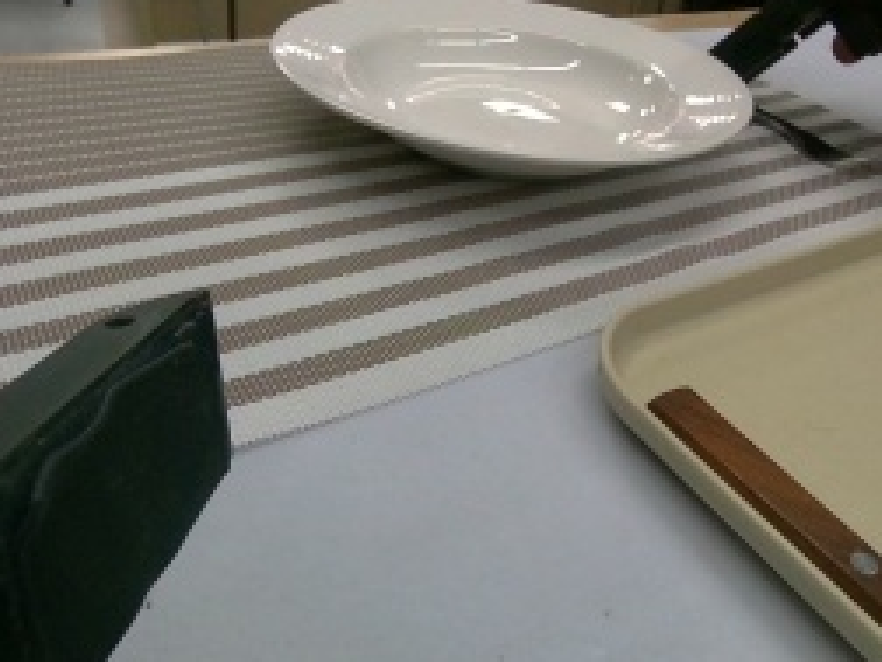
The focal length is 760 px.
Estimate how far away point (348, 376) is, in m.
0.21
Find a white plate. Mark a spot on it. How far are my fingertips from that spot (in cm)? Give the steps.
Where the fingertips would meet: pixel (585, 318), depth ≈ 11.2 cm
White plate: pixel (512, 71), depth ≈ 40.5 cm
Forward = object depth − fingertip depth = 40.5 − 11.2 = 29.3 cm
Right of the fingertips ≈ -1.3 cm
Down from the fingertips ≈ -12.6 cm
Total distance = √(forward² + right² + down²) = √(29.3² + (-1.3)² + (-12.6)²) = 31.9 cm
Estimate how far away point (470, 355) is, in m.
0.22
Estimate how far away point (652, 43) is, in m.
0.40
